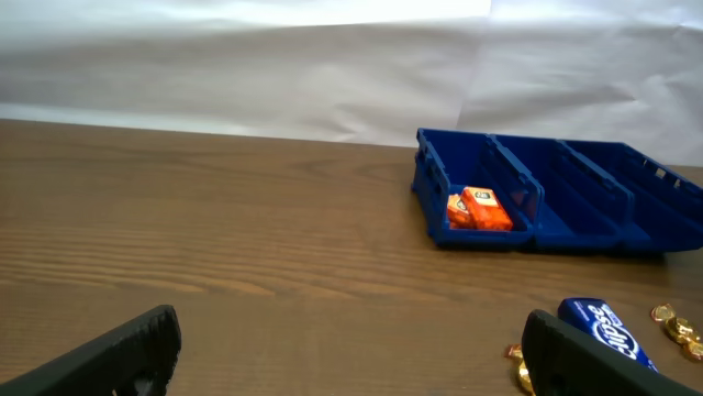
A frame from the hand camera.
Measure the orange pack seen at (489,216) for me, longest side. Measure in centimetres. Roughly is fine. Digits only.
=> 6
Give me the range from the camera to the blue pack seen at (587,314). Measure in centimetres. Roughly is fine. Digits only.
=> 29
